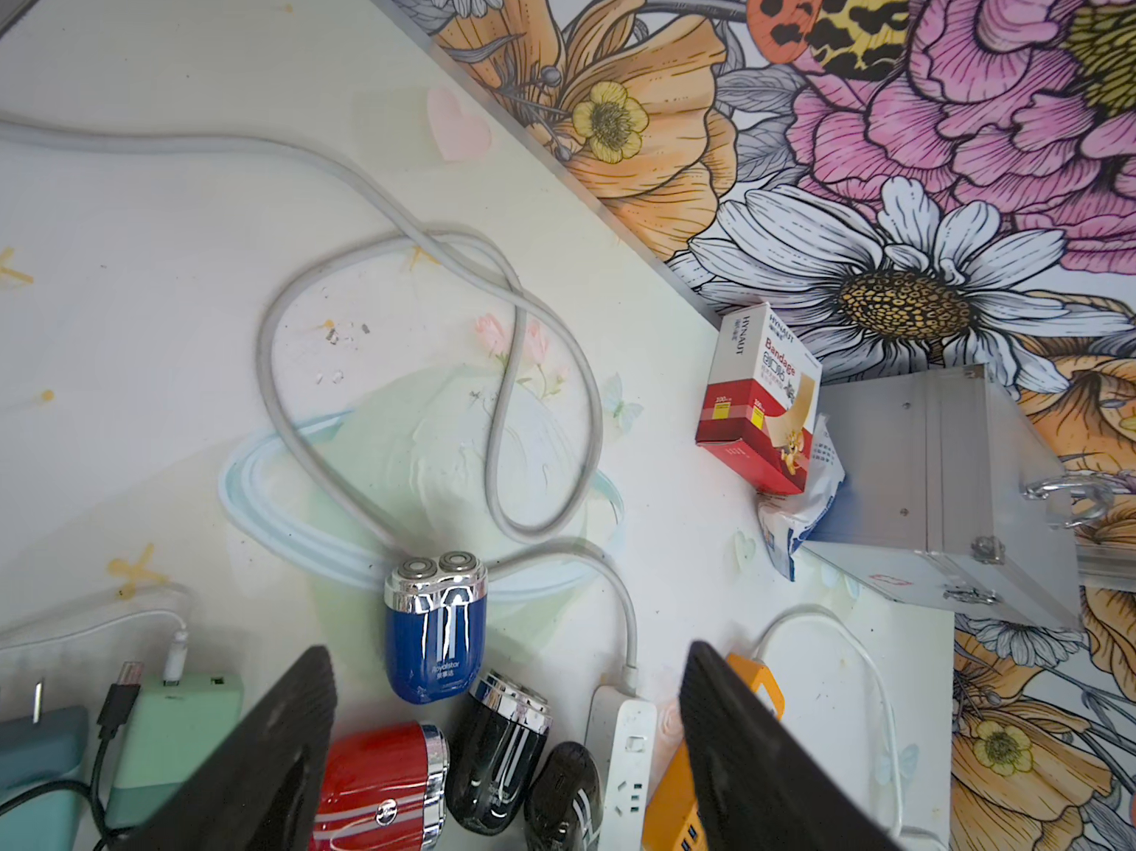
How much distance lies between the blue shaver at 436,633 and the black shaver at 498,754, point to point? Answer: Close to 8 centimetres.
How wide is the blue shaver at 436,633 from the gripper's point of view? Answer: roughly 5 centimetres
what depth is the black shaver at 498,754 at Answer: 28 centimetres from the camera.
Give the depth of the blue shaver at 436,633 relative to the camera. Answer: That's 26 centimetres.
